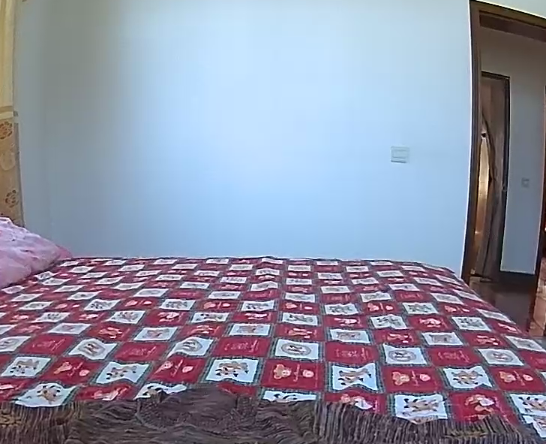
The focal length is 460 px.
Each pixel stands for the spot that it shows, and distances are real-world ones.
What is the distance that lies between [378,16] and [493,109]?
208.5 centimetres

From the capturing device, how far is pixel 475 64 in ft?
7.96

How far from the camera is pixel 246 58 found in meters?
2.47

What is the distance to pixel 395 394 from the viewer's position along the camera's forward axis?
2.013ft

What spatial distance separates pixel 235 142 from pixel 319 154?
45.6 centimetres

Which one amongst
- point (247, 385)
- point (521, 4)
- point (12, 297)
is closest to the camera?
point (247, 385)

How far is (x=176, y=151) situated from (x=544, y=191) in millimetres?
3459

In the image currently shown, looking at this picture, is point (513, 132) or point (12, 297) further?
point (513, 132)

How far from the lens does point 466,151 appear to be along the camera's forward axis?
2489 millimetres

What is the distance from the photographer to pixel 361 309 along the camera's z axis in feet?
3.37

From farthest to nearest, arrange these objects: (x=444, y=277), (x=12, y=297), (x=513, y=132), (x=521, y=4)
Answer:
(x=513, y=132)
(x=521, y=4)
(x=444, y=277)
(x=12, y=297)

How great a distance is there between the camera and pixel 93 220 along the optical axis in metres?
2.55

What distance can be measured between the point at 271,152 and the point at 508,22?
170.0 centimetres

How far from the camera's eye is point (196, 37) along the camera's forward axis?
8.052ft

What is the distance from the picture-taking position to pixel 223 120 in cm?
250.3

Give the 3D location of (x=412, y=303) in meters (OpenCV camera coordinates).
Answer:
(0.337, 0.185, 1.065)

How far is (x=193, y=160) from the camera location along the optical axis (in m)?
2.52

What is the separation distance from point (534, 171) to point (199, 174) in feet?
10.60

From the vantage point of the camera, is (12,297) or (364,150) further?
(364,150)

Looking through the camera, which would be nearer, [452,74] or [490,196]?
[452,74]

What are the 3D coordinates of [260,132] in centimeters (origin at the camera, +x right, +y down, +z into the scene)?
(-6.6, -49.5, 251.0)

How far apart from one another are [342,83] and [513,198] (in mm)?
2445

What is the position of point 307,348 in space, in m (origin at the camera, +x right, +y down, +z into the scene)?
(0.061, 0.218, 0.775)
